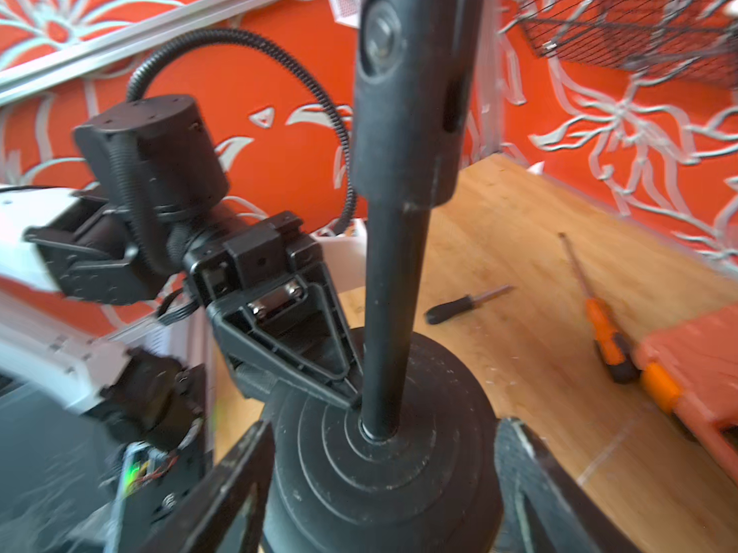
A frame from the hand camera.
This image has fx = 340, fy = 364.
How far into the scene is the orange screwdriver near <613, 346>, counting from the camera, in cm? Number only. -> 39
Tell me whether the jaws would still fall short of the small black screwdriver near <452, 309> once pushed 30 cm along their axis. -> Yes
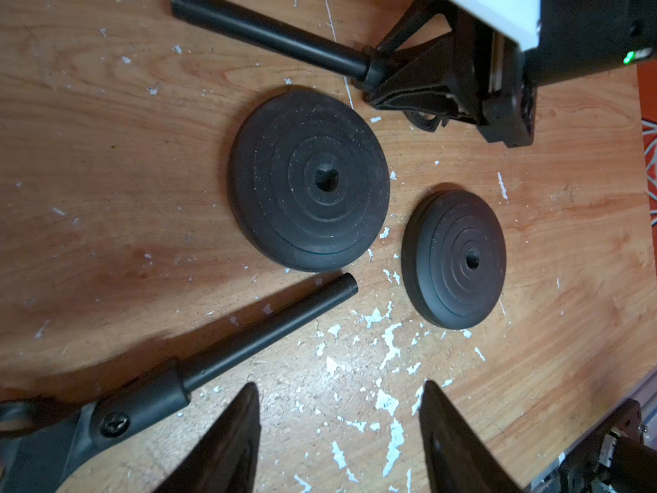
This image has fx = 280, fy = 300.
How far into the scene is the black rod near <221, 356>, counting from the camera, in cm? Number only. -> 15
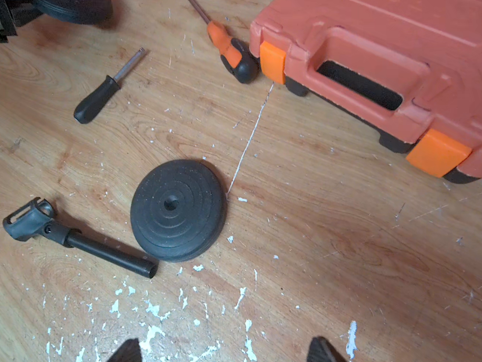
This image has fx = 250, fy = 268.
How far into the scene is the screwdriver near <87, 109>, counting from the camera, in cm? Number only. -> 36
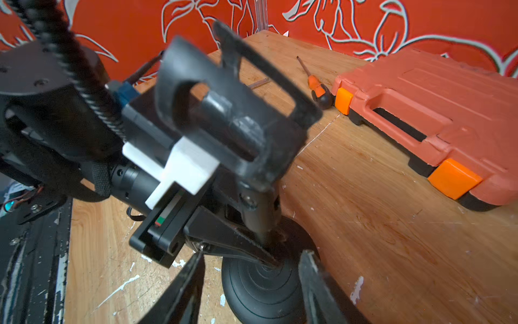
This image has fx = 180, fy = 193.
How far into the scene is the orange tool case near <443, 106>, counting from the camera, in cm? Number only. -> 25
